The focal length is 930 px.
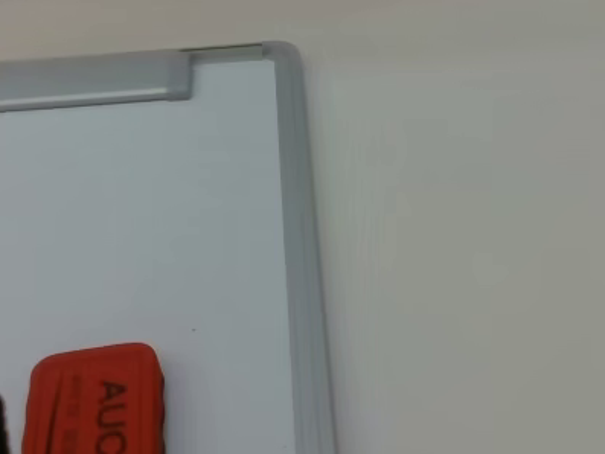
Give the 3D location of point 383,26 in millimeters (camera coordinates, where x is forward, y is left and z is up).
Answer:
(598, -52, 130)

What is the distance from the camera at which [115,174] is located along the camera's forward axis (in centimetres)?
52.0

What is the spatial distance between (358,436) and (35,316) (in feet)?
0.560

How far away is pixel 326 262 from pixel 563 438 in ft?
0.464

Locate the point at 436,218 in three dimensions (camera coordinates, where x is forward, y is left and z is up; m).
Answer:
(0.489, -0.071, 0.004)

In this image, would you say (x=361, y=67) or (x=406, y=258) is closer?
(x=406, y=258)

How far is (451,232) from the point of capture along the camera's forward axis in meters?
0.483

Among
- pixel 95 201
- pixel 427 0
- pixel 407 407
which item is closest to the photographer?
pixel 407 407

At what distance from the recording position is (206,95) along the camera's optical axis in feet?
1.834

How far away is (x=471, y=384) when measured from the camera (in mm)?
424

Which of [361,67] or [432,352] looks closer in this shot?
[432,352]

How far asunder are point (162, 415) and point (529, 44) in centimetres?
32.8

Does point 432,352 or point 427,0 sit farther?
point 427,0

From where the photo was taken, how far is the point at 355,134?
534 mm

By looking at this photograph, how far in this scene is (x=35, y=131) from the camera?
546 mm

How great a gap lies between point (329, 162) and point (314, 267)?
7.8 centimetres

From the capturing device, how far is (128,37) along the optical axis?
0.605 meters

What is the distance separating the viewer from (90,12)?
0.624m

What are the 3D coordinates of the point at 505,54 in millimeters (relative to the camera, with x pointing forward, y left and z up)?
(574, -126, 107)

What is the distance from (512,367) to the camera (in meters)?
0.428

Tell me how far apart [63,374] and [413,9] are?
33.6 centimetres

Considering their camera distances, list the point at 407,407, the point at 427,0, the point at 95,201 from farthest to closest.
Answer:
the point at 427,0 → the point at 95,201 → the point at 407,407

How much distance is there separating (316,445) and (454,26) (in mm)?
308
